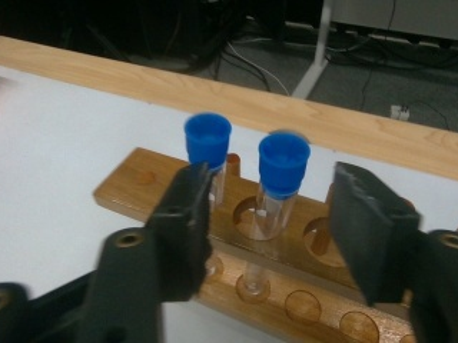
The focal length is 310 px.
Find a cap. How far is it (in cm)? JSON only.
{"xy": [208, 127], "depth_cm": 11.0}
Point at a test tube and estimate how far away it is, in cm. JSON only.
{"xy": [284, 146], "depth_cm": 10.1}
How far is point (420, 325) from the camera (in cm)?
6.5
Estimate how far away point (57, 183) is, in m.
0.26
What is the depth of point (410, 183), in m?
0.25
